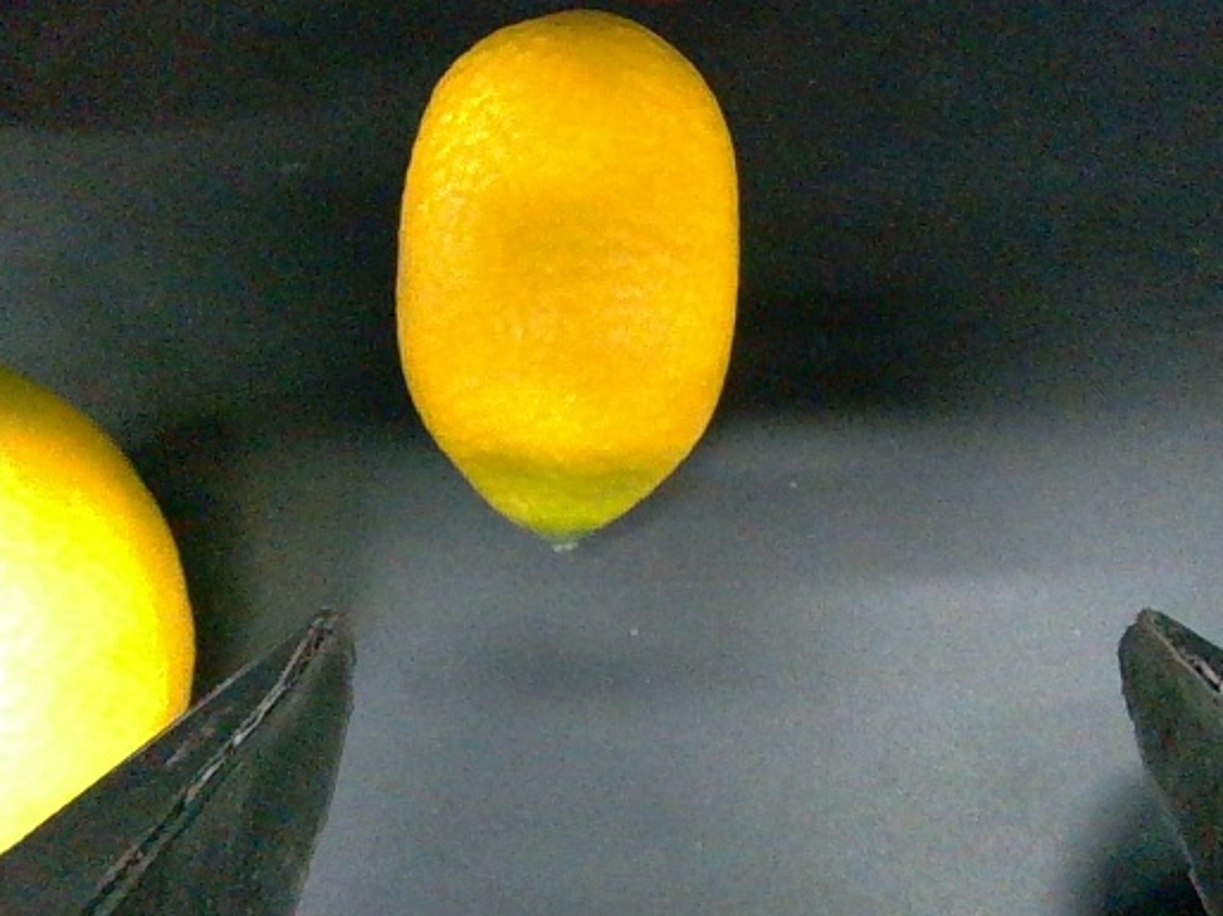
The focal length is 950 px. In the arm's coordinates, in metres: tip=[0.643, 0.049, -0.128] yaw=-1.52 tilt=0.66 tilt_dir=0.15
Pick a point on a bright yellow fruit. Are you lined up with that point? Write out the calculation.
Bright yellow fruit: pixel (8, 617)
Where the gripper would land if lowered vertically: (723, 612)
Offset right in the picture ≈ -0.093 m
Offset up in the picture ≈ 0.001 m
Picture right, in the arm's axes = (cos(yaw), sin(yaw)) = (cos(-1.52), sin(-1.52)) = (0.051, -0.999)
Picture up, in the arm's axes = (-sin(yaw), cos(yaw)) = (0.999, 0.051)
Move = offset right × picture right + offset up × picture up = -0.093 × (0.051, -0.999) + 0.001 × (0.999, 0.051) = (-0.004, 0.093) m
New position = tip + move = (0.643, 0.049) + (-0.004, 0.093) = (0.639, 0.142) m
Distance to move = √((-0.004)² + 0.093²) = 0.093 m
Lined up (within 0.02 m)? 0.093 ≥ 0.02, so no
